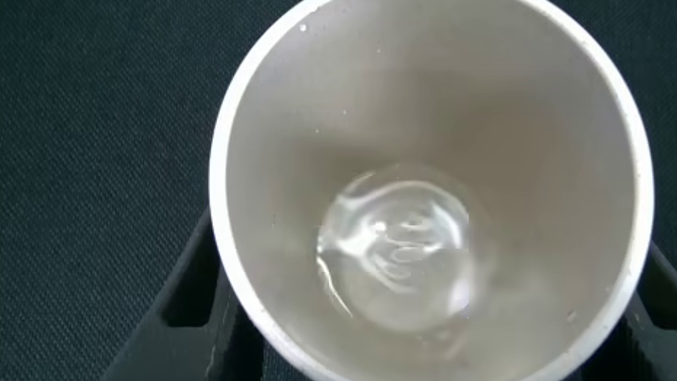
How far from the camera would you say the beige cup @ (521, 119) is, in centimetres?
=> 10.0 centimetres
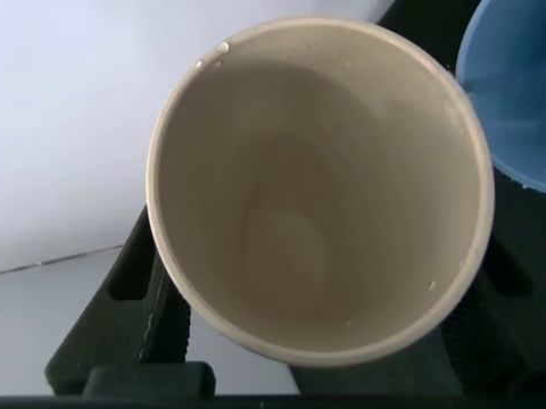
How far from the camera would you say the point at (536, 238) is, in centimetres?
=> 21.1 centimetres
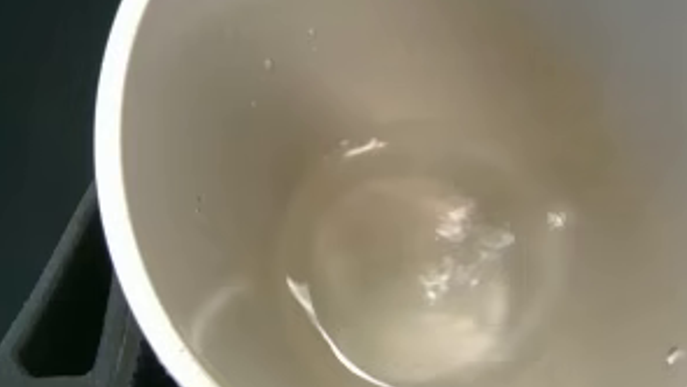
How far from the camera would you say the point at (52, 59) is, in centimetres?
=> 38.6 centimetres
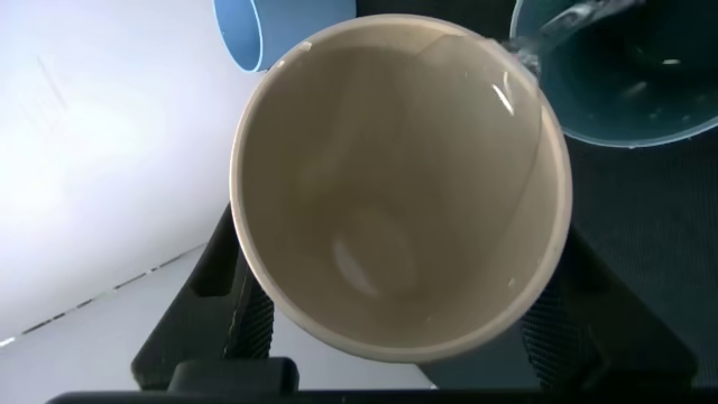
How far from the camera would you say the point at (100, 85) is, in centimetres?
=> 40.8 centimetres
